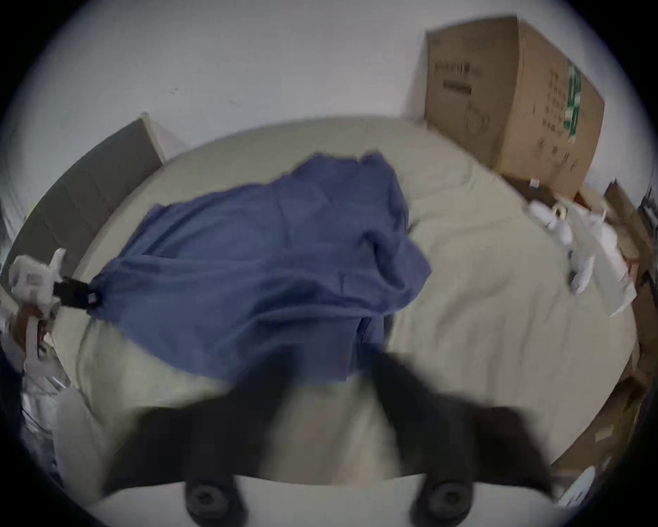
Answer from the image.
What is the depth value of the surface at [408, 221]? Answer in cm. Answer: 24.7
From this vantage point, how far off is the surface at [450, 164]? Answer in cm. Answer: 35.3
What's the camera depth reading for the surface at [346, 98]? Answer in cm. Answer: 71.3
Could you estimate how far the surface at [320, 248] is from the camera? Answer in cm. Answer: 24.6
